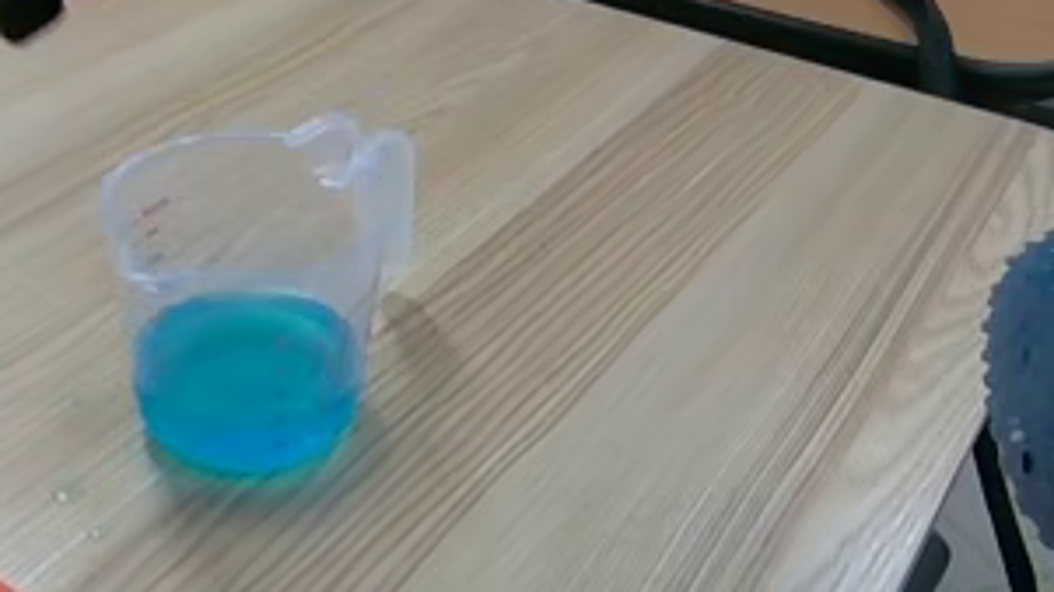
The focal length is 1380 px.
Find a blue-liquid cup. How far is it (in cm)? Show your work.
Location: (260, 239)
Endpoints: (251, 135), (306, 463)
Apparent span = sqrt((306 - 251)^2 + (463 - 135)^2) = 333 px
Actual span: about 11.1 cm
Depth = focal length * actual span / apparent span = 1380 * 11.1 / 333 = 46.0 cm
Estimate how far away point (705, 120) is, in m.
0.675
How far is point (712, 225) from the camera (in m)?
0.591
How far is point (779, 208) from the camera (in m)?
0.605
